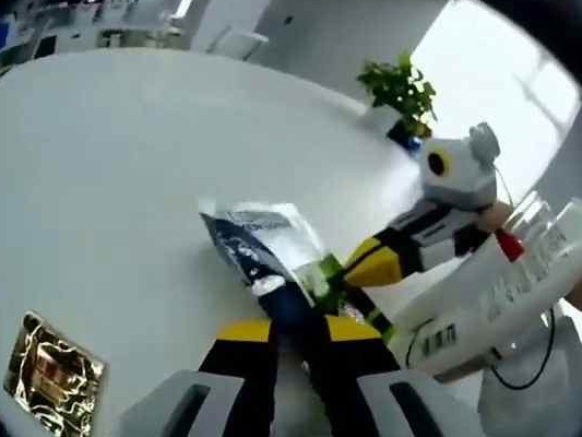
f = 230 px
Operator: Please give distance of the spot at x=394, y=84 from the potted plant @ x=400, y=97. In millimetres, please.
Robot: 73
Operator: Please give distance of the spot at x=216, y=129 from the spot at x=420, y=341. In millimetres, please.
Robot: 322
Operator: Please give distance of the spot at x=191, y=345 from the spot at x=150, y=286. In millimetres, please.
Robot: 44
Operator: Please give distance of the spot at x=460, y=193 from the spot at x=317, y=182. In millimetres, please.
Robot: 178
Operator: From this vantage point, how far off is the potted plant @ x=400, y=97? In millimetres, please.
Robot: 717
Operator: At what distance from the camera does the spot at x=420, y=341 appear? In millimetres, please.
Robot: 122
